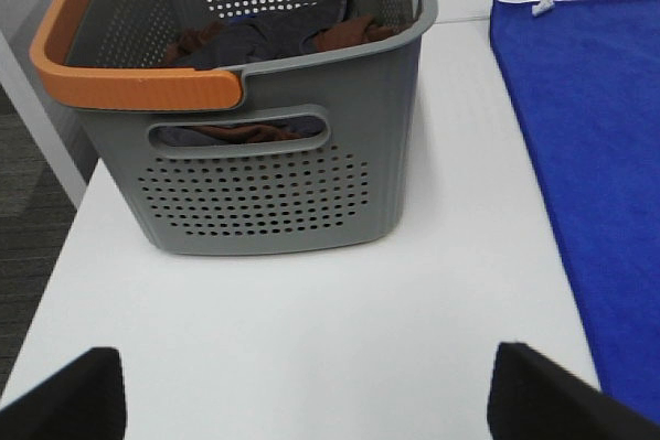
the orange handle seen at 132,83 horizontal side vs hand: Left.
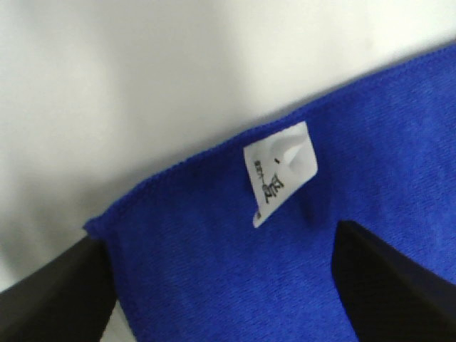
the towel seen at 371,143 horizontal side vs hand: Right.
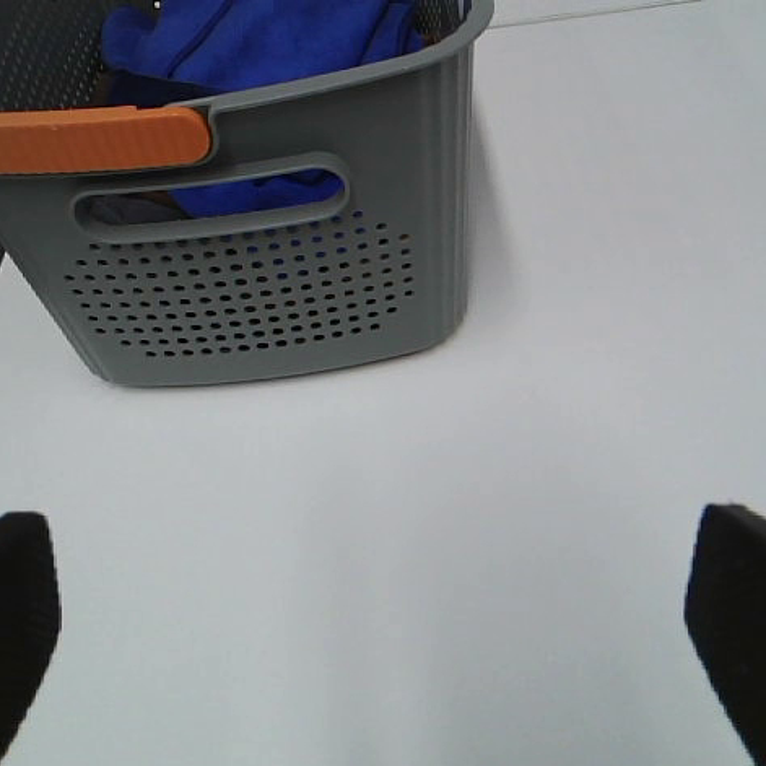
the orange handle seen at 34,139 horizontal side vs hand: Left.
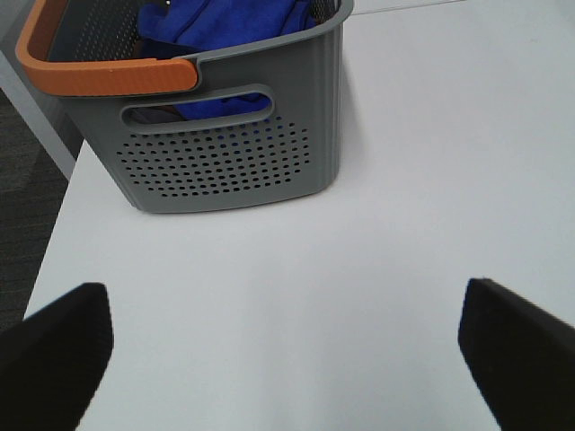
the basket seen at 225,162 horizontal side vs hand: Left.
